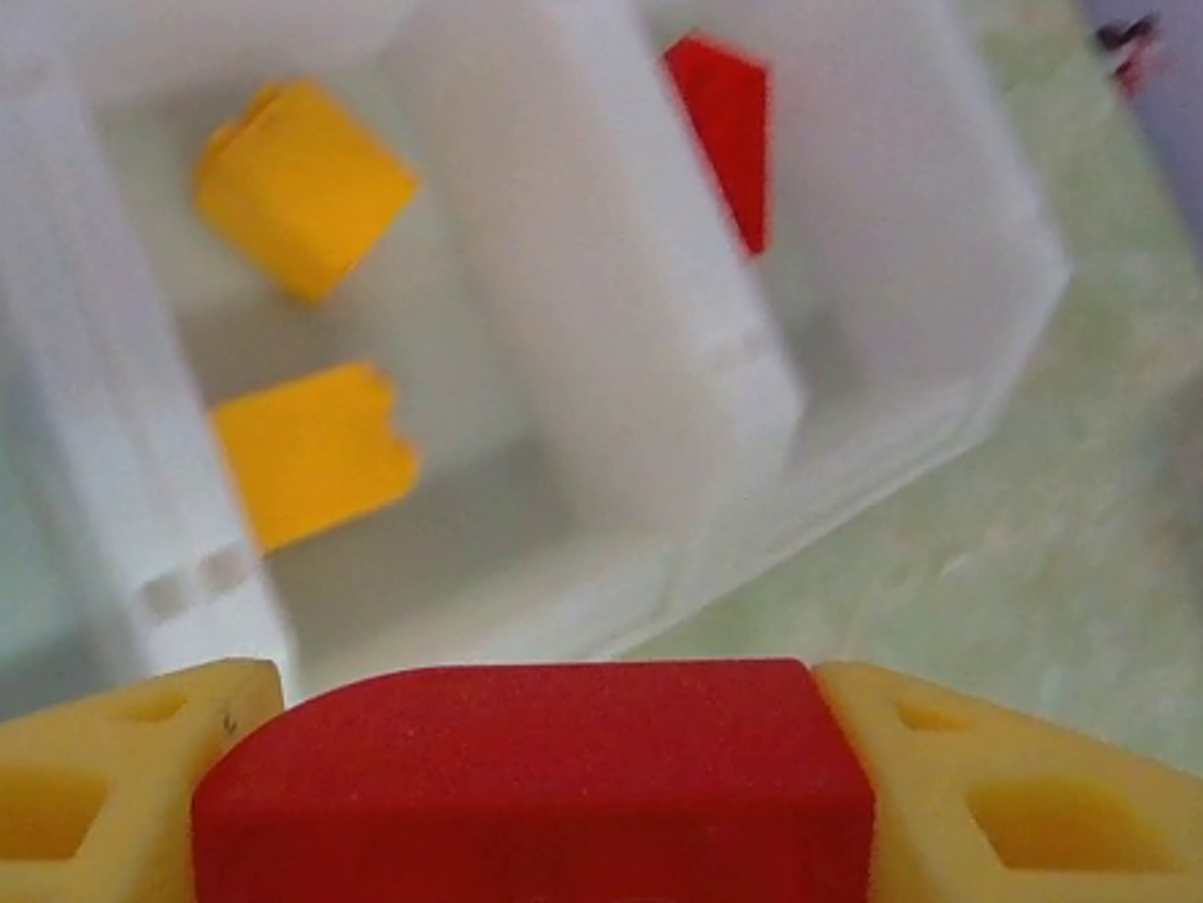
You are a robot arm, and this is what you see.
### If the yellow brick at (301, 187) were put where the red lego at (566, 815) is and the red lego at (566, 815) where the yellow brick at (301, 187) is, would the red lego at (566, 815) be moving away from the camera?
Yes.

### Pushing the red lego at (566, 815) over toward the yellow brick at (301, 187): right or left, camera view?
Left.

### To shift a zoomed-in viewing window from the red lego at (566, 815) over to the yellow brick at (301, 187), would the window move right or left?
Left.

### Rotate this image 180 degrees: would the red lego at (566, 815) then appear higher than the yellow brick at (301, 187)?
Yes.

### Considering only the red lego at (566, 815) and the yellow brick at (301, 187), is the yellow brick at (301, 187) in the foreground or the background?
The background.

